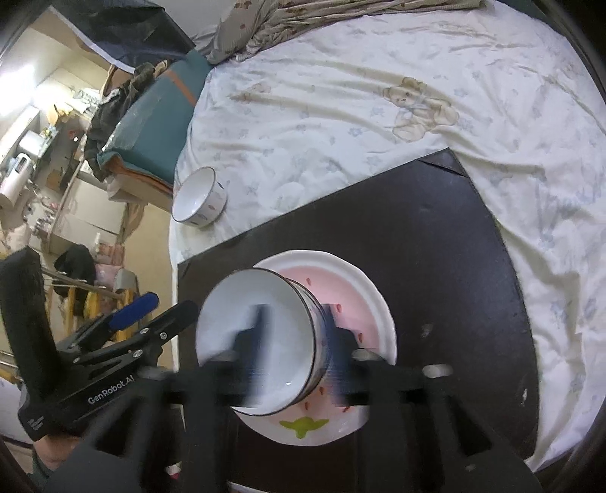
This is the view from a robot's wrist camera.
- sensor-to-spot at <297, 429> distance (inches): 7.0
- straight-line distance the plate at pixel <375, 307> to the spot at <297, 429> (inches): 5.5
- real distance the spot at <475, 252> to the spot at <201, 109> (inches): 31.7
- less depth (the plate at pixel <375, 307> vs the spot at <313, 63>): plate at pixel <375, 307>
